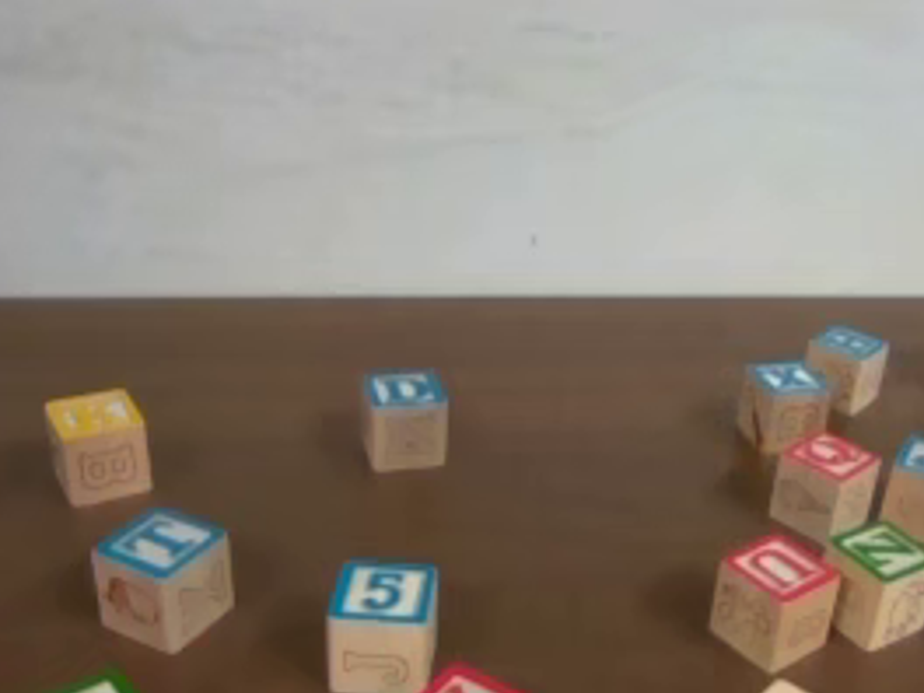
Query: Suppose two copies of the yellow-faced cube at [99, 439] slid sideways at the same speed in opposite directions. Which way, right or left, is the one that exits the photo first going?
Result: left
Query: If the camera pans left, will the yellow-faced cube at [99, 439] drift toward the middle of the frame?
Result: yes
